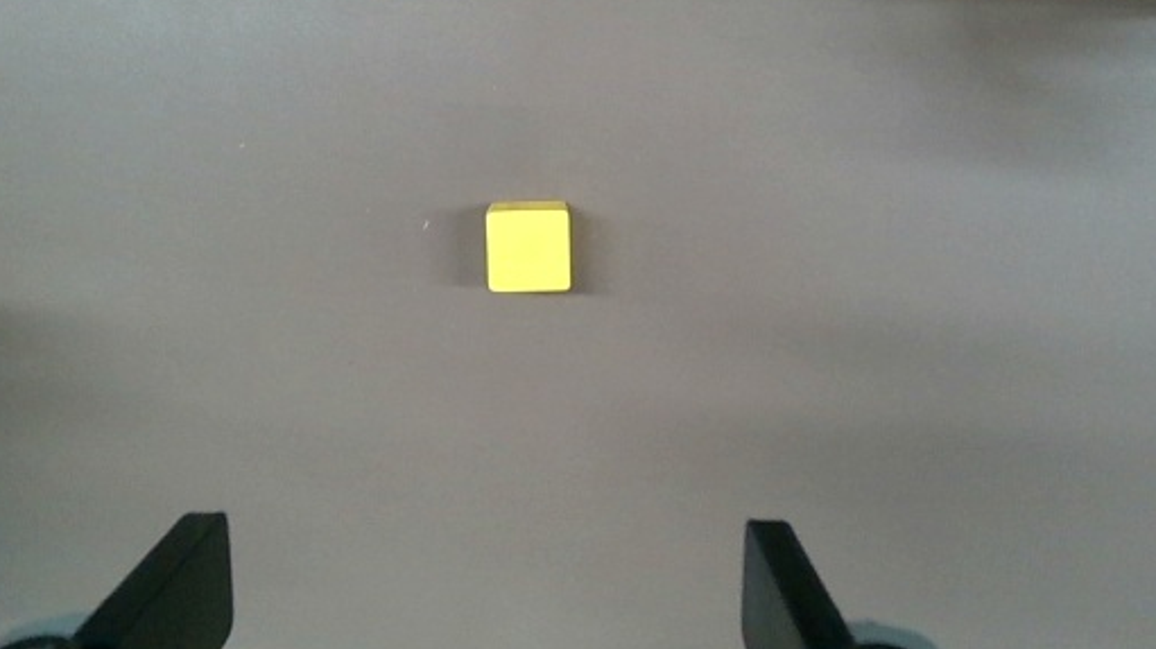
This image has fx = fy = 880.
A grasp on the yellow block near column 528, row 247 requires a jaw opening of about 5 cm.
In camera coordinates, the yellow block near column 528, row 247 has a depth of 53 cm.
